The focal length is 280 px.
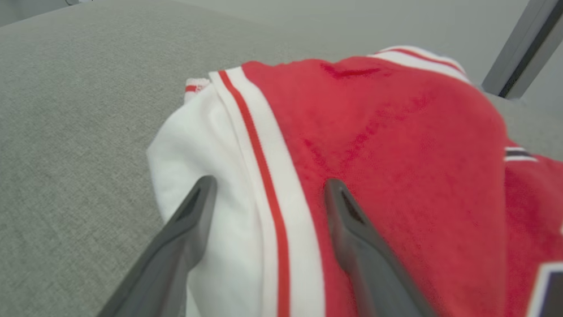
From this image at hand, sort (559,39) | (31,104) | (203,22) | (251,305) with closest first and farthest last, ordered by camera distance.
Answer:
(251,305), (31,104), (203,22), (559,39)

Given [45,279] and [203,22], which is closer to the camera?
[45,279]

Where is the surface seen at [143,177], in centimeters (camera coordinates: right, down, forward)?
(-7.8, 1.1, 15.2)

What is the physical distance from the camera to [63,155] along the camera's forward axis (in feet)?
0.534

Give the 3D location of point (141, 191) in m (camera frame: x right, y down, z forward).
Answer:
(-0.075, 0.017, 0.145)

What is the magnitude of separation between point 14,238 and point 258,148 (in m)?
0.131

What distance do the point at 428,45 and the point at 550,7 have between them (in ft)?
0.550

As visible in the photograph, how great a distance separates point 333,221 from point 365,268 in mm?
20

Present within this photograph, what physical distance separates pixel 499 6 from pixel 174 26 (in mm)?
477

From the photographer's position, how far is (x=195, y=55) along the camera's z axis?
0.883ft

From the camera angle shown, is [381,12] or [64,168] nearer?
[64,168]

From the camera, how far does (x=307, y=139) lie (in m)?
0.109

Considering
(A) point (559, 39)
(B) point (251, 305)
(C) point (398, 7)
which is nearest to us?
(B) point (251, 305)

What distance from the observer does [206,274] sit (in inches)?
3.41

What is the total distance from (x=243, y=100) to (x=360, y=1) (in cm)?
53.6

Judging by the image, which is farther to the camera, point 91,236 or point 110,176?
point 110,176

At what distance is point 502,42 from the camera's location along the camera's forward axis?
1.469 feet

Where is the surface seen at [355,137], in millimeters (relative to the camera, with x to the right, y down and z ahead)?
(29, -8, 111)

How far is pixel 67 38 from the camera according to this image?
0.974 ft

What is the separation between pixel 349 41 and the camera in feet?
1.955

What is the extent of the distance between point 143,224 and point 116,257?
0.019 meters

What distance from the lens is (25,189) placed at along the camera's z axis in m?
0.145

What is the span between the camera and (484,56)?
0.471 m
